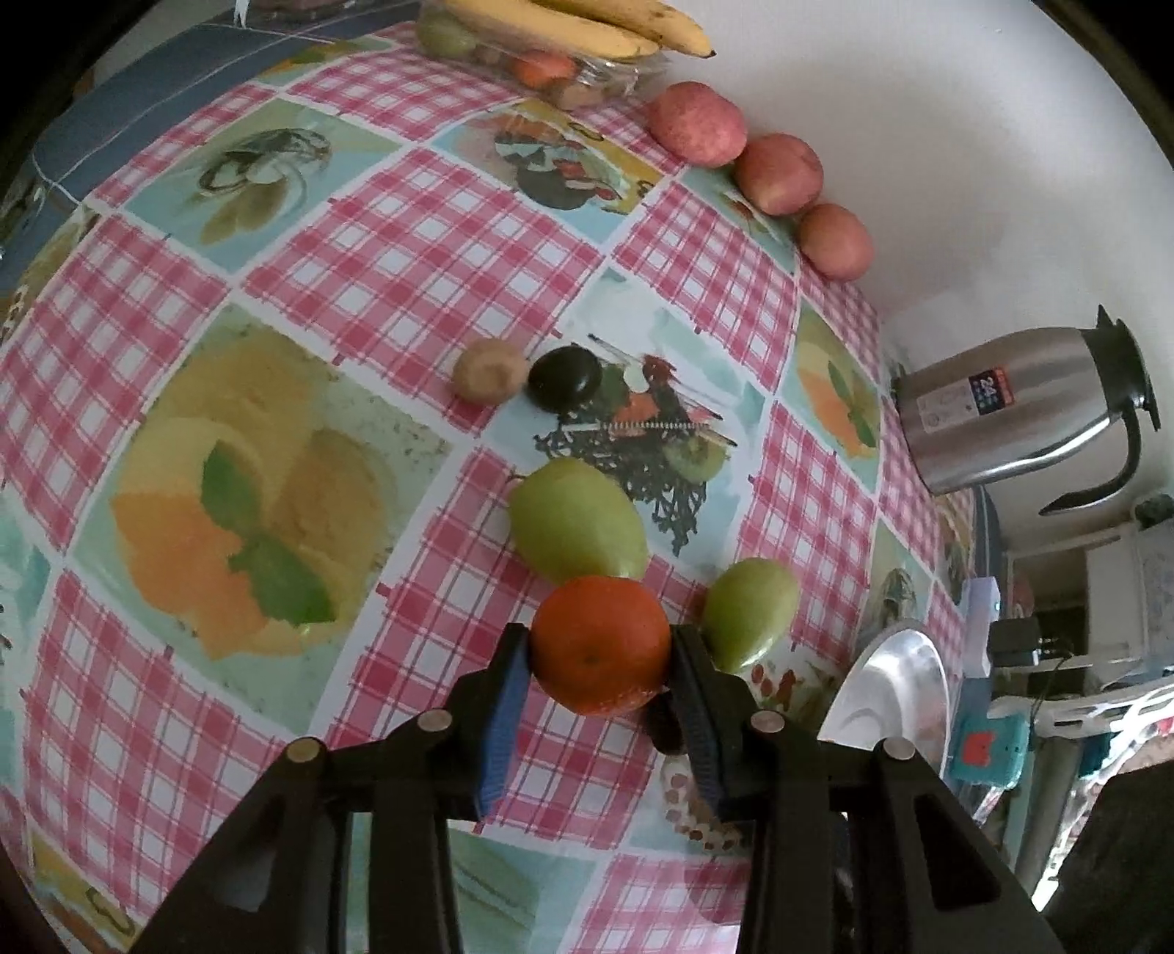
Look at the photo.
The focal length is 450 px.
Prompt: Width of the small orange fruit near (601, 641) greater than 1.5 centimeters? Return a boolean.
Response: True

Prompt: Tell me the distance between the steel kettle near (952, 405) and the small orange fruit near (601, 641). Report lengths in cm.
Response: About 39 centimeters.

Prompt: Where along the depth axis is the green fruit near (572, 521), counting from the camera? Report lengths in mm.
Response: About 135 millimeters.

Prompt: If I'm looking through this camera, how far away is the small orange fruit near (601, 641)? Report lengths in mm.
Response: About 108 millimeters.

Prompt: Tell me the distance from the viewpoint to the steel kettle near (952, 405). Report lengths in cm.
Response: About 30 centimeters.

